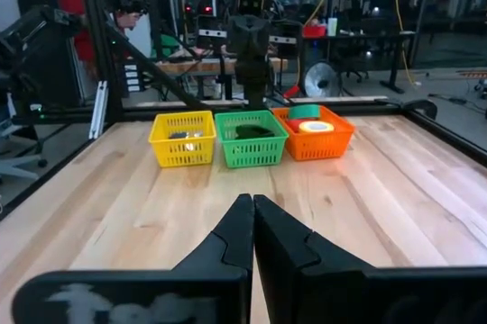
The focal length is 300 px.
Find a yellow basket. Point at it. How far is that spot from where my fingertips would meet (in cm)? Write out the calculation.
Where the fingertips would meet: pixel (259, 210), depth ~ 10.9 cm
Yellow basket: pixel (180, 152), depth ~ 49.5 cm
Forward = object depth - fingertip depth = 49.5 - 10.9 = 38.6 cm
Right of the fingertips ~ -9.4 cm
Down from the fingertips ~ -3.1 cm
Distance = sqrt(forward**2 + right**2 + down**2) = sqrt(38.6**2 + (-9.4)**2 + (-3.1)**2) = 39.8 cm
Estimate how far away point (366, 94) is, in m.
3.835
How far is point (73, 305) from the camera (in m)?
0.034
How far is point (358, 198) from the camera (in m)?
0.404
